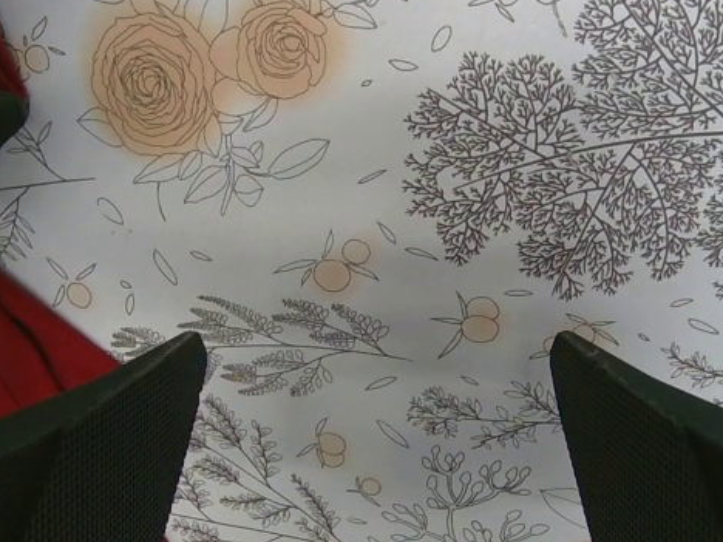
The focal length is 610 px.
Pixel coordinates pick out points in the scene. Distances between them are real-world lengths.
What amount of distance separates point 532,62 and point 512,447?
0.382 feet

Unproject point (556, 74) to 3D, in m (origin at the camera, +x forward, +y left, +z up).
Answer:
(0.156, -0.051, 0.051)

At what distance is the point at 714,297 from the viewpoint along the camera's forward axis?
0.542 feet

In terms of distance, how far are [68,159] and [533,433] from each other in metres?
0.170

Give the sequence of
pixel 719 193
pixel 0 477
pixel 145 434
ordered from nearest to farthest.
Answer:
pixel 0 477 → pixel 145 434 → pixel 719 193

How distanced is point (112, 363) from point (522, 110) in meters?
0.158

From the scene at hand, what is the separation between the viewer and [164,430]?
0.123 meters

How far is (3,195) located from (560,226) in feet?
0.578

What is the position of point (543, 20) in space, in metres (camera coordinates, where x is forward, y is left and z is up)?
(0.153, -0.047, 0.064)

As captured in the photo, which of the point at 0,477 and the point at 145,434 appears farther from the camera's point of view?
the point at 145,434

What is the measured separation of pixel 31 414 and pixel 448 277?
11.6cm

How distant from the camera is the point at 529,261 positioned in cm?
17.3

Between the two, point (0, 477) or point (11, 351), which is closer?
point (0, 477)

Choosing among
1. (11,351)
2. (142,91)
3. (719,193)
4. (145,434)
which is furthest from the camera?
(11,351)

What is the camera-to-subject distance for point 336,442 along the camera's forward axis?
0.671 ft

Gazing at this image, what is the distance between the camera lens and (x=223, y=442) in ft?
0.702

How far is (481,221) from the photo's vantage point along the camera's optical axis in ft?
0.565

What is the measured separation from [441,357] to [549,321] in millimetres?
34

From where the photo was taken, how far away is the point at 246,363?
0.202 m

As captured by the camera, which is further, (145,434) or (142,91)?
(142,91)

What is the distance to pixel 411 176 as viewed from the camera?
0.566ft

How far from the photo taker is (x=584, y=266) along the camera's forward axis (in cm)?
17.0

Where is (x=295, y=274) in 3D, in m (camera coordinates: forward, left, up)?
(0.189, 0.020, -0.001)
